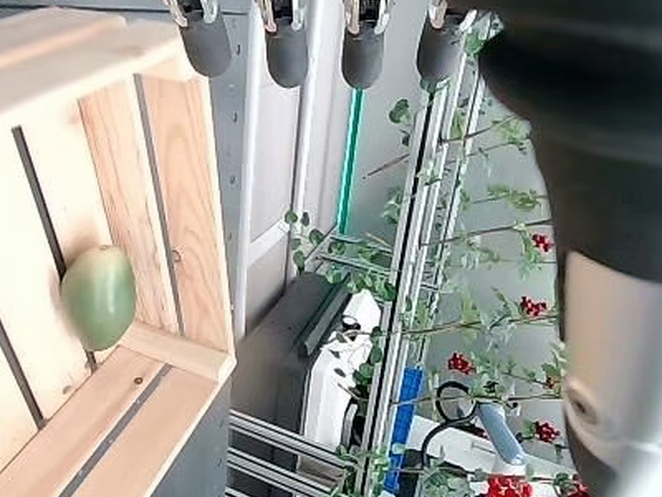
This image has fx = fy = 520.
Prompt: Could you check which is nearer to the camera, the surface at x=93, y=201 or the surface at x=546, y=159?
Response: That's the surface at x=546, y=159.

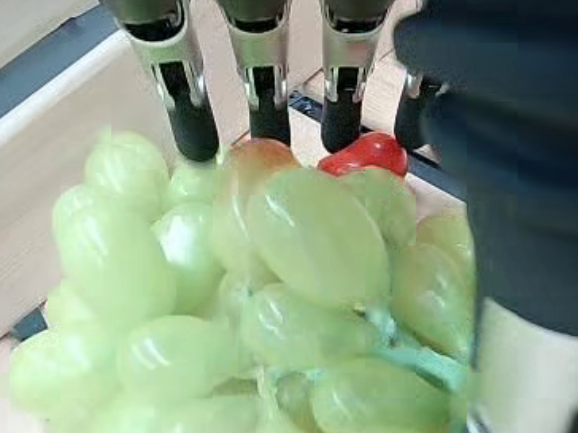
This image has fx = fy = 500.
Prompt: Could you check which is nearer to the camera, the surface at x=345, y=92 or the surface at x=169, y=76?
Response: That's the surface at x=169, y=76.

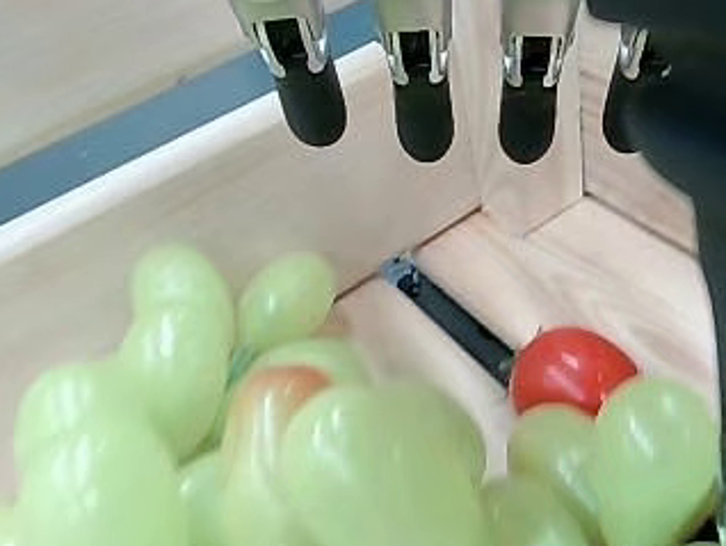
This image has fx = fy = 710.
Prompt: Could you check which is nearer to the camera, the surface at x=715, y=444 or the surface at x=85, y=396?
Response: That's the surface at x=715, y=444.

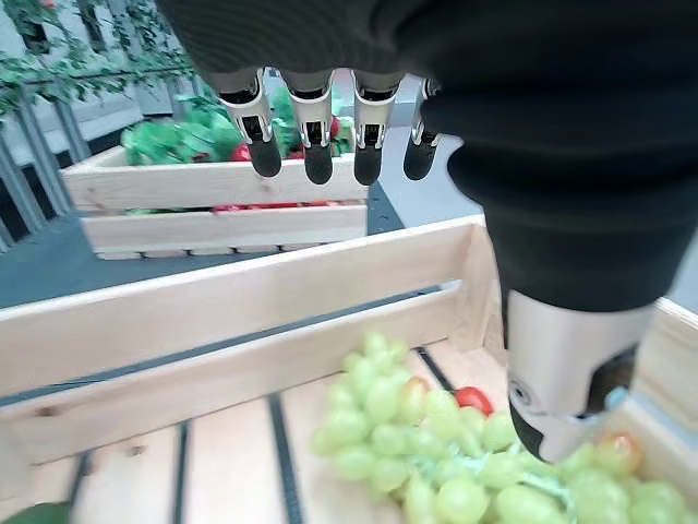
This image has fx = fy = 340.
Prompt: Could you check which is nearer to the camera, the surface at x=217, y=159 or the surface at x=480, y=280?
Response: That's the surface at x=480, y=280.

